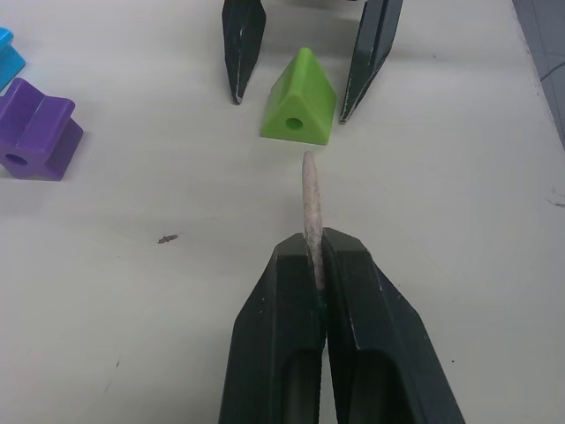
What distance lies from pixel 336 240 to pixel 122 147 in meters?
0.113

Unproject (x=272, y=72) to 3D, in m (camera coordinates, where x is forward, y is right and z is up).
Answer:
(0.175, -0.005, 0.069)

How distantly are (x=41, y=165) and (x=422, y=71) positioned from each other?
6.90 inches

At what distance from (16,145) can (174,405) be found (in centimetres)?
10.9

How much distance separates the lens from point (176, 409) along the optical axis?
101 millimetres

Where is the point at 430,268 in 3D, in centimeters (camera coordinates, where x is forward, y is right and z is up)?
(12.0, 5.1, -2.0)

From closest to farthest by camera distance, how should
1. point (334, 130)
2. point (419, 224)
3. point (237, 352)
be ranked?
point (237, 352) < point (419, 224) < point (334, 130)

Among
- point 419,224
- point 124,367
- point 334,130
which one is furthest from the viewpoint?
point 334,130

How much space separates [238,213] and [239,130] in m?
0.043

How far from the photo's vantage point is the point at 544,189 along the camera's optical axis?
135mm

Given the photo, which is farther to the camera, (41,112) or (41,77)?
(41,77)

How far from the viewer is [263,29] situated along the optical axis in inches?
6.87

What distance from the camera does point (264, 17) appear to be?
17.4cm

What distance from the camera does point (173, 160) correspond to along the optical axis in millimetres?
148

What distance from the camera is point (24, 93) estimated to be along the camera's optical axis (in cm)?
13.3

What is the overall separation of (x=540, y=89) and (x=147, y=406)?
0.210 metres

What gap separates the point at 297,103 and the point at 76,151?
0.326 ft

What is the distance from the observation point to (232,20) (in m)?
0.160

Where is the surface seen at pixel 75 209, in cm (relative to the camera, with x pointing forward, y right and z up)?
(13.8, -8.2, 0.0)

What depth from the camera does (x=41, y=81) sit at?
0.588 feet

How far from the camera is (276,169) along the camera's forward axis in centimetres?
14.4

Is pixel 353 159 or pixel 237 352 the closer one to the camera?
pixel 237 352
